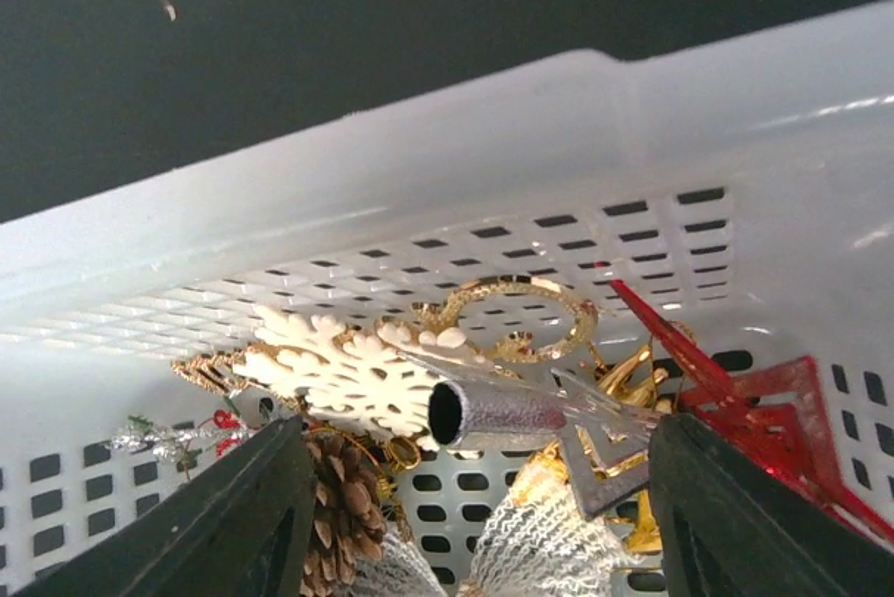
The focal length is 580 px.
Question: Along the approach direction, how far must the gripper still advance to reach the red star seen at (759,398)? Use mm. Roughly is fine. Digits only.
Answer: 40

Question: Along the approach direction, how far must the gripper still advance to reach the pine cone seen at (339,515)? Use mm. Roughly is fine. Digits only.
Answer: 40

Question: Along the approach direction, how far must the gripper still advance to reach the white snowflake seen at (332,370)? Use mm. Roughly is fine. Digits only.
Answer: 46

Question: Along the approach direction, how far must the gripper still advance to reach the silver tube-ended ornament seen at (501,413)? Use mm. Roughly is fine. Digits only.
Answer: 15

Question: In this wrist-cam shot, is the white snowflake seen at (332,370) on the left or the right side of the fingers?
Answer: left

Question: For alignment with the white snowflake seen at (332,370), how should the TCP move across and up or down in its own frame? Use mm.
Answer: left 38 and down 21

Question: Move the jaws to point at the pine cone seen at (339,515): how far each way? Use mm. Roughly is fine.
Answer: left 39 and down 67

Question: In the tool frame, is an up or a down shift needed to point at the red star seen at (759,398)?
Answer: down

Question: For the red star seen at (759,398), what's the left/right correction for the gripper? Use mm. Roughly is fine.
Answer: right 68

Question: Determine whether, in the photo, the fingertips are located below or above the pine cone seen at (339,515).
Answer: above

